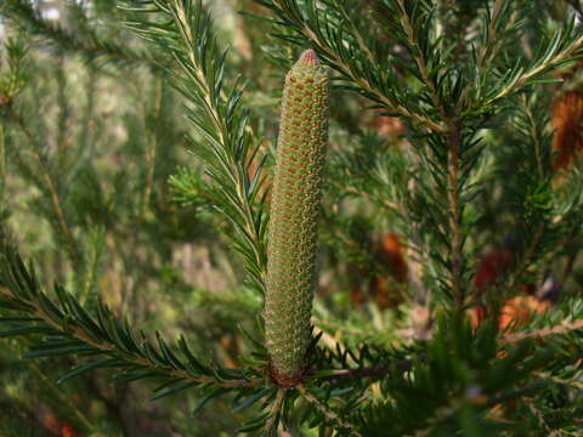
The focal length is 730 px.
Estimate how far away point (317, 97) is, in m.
0.28
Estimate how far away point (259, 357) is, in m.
0.32
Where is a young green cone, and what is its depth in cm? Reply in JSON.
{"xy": [295, 217], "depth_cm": 28.5}
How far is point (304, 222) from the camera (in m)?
0.29
